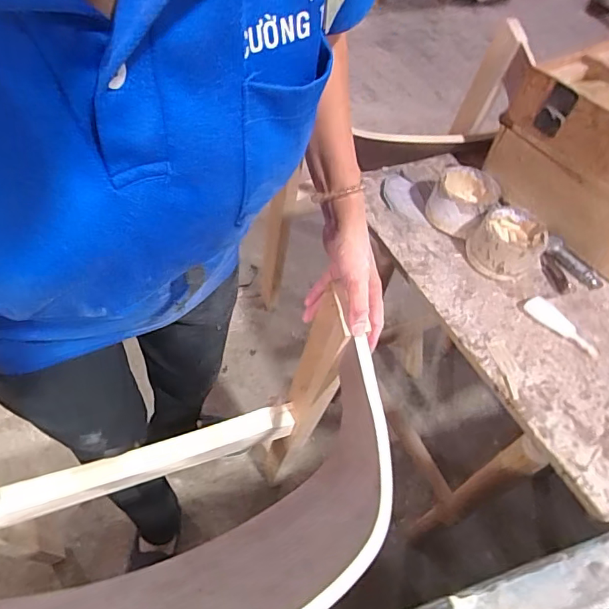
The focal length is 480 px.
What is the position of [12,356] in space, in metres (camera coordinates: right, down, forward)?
(-0.262, 0.047, 0.419)

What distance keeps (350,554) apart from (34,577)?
81.7 centimetres

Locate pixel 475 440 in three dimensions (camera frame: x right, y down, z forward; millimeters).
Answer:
(420, 336, 1204)

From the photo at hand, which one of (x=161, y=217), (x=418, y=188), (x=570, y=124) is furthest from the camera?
(x=418, y=188)

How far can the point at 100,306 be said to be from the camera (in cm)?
29.6

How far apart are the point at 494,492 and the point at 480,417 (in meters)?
0.190

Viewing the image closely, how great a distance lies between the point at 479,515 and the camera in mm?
1184

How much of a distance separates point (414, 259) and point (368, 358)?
0.656 feet

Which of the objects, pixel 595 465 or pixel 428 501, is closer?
pixel 595 465

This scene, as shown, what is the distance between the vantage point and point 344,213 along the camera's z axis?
1.534ft

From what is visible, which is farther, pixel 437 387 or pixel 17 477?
pixel 437 387

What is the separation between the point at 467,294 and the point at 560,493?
745 mm

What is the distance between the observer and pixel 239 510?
1.026 meters

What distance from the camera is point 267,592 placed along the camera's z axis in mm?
400

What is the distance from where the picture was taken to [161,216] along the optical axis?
249 millimetres

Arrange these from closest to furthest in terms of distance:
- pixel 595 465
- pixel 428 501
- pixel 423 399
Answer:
pixel 595 465, pixel 428 501, pixel 423 399

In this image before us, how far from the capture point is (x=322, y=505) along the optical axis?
0.475m

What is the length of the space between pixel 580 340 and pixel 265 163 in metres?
0.484

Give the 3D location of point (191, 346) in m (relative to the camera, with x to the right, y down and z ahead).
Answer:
(-0.156, 0.057, 0.652)

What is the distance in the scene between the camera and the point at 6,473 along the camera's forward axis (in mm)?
1034

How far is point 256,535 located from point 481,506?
916 mm

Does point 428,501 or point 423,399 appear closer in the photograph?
point 428,501

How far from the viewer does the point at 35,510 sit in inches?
25.09
